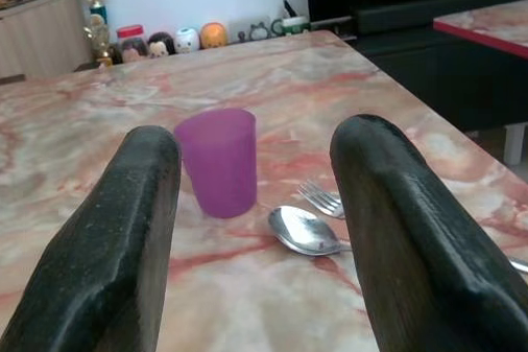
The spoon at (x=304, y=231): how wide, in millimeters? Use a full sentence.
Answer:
To fit around the spoon at (x=304, y=231), the fingers should spread 33 mm.
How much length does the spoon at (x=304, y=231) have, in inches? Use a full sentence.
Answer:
The longest side of the spoon at (x=304, y=231) is approximately 2.3 in.
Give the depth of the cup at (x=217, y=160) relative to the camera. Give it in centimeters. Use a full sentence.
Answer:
The z-distance from the camera to the cup at (x=217, y=160) is 34.6 cm.
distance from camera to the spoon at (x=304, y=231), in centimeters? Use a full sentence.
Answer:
The distance from the camera to the spoon at (x=304, y=231) is 32.0 cm.
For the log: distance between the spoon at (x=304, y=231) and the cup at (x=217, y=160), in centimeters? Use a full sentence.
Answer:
The distance of the spoon at (x=304, y=231) from the cup at (x=217, y=160) is about 8.8 cm.
